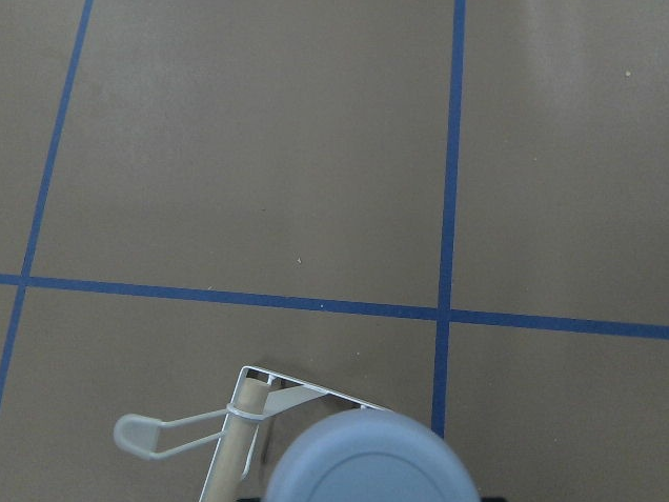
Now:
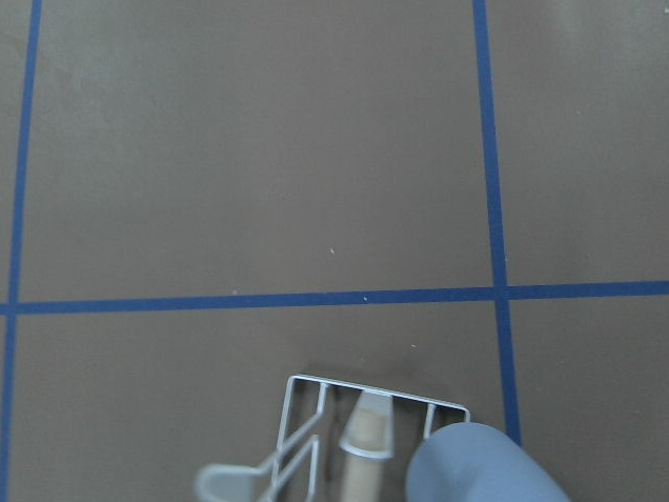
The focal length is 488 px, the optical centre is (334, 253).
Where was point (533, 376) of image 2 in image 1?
[463, 394]
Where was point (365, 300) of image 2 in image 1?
[322, 307]
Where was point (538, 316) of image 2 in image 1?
[473, 339]
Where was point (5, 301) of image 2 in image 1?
[19, 273]
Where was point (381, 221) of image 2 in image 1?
[345, 238]
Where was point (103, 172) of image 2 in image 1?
[116, 172]
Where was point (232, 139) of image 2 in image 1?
[228, 154]
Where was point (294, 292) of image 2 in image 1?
[260, 293]
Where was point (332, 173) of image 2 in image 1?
[309, 191]
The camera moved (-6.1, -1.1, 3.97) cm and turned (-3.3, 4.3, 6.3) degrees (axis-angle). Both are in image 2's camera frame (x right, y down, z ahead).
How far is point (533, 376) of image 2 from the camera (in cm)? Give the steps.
Same point in image 1: (463, 394)
Lens distortion: small
With the camera's turn undone = (463, 394) rotated by (3.3, -4.3, -6.3) degrees = (436, 349)
Disparity in x = 436 − 533 = -97 px
Pixels from centre = 436 − 334 = 102 px
Depth = (focal length × move right − pixels from centre × move ahead) / disparity = (488 × (-6.1) − 102 × 3.97) / (-97) = (-2976.8 − 404.94) / (-97) = -3381.74 / (-97) = 34.9 cm
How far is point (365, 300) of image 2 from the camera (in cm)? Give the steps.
Same point in image 1: (322, 307)
Lens distortion: small
With the camera's turn undone = (322, 307) rotated by (3.3, -4.3, -6.3) degrees = (290, 282)
Disparity in x = 290 − 365 = -75 px
Pixels from centre = 290 − 334 = -44 px
Depth = (focal length × move right − pixels from centre × move ahead) / disparity = (488 × (-6.1) − (-44) × 3.97) / (-75) = (-2976.8 − (-174.68)) / (-75) = -2802.12 / (-75) = 37.4 cm
